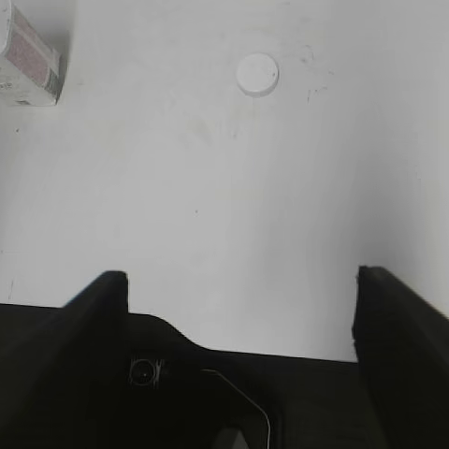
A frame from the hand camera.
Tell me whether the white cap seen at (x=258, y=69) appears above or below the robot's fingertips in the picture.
above
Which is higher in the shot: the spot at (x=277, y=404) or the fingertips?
the fingertips
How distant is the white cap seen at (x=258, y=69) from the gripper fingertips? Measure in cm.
34.4 centimeters
